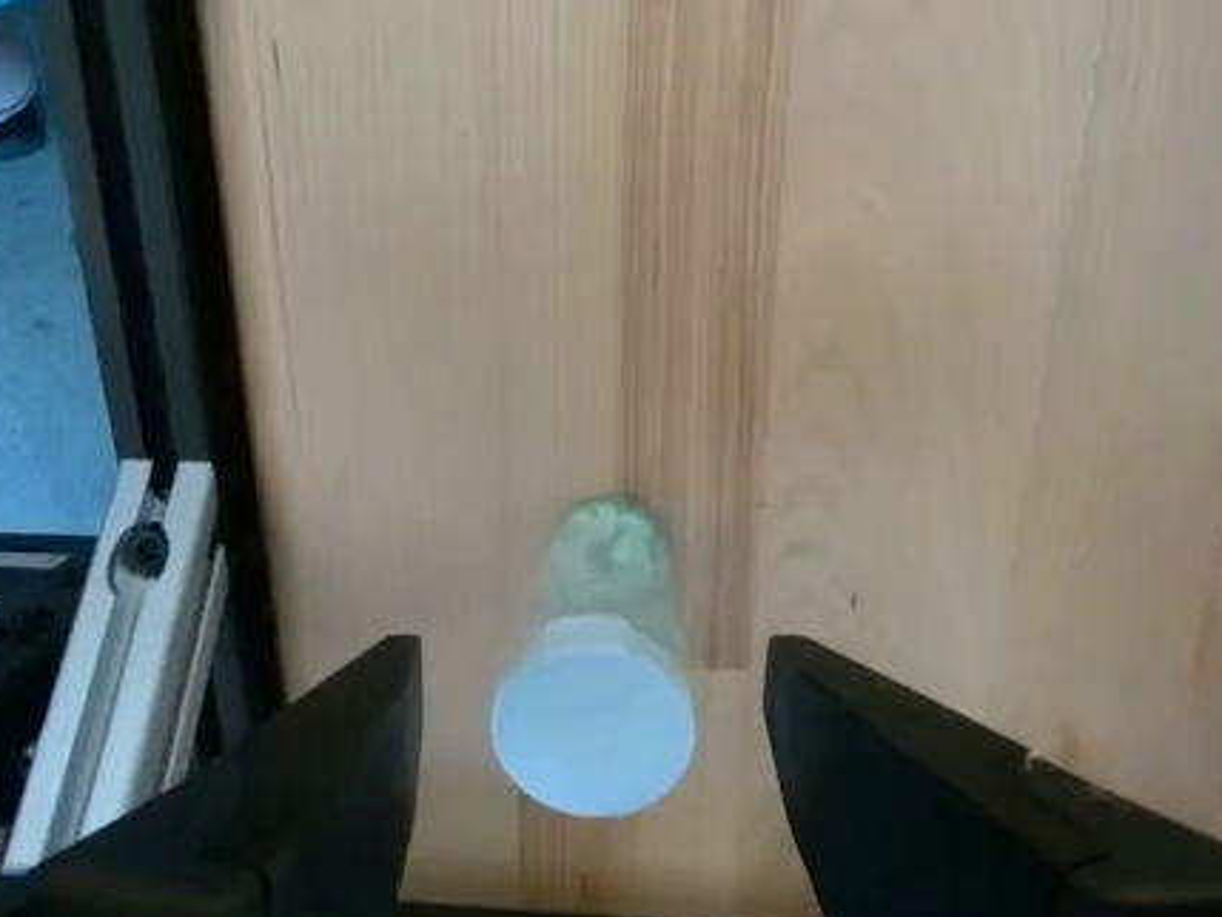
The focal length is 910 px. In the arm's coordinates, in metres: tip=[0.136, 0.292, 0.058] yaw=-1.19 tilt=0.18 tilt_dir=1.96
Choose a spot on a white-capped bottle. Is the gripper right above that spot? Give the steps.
White-capped bottle: at (596, 699)
Spot straight below the gripper: (621, 657)
Error right in the image ≈ -0.002 m
Error up in the image ≈ -0.006 m
Image right, in the arm's axes = (cos(yaw), sin(yaw)) = (cos(-1.19), sin(-1.19)) = (0.372, -0.928)
Image up, in the arm's axes = (-sin(yaw), cos(yaw)) = (0.928, 0.372)
Move = error right × image right + error up × image up = -0.002 × (0.372, -0.928) + (-0.006) × (0.928, 0.372) = (-0.006, 0.000) m
Goal = tip + move = (0.136, 0.292) + (-0.006, 0.000) = (0.130, 0.292) m
Distance to move = √((-0.006)² + 0.000²) = 0.006 m
Lined up (within 0.02 m)? 0.006 < 0.02, so yes
